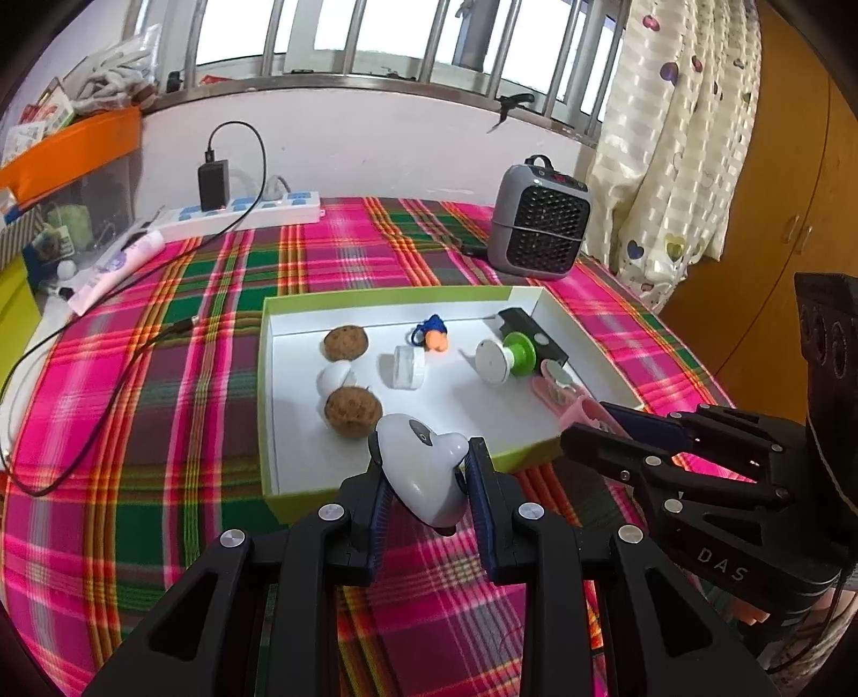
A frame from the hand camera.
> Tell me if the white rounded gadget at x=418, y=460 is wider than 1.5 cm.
Yep
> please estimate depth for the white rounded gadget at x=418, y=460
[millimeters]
Depth: 97 mm.
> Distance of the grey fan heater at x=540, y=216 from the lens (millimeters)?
The depth is 312 mm.
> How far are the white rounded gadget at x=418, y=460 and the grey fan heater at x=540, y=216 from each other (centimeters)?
Somewhere around 31.0 cm.
